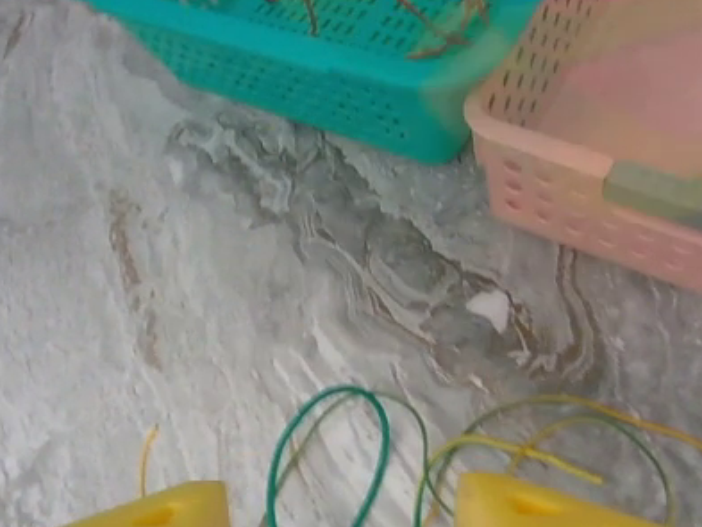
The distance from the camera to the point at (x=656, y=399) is 295 millimetres.
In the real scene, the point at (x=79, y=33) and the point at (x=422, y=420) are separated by 376 millimetres, point to point.
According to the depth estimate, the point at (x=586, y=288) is 326 millimetres from the camera.
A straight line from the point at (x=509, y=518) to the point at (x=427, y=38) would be 383 millimetres long.
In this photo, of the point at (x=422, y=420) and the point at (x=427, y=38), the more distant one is the point at (x=427, y=38).
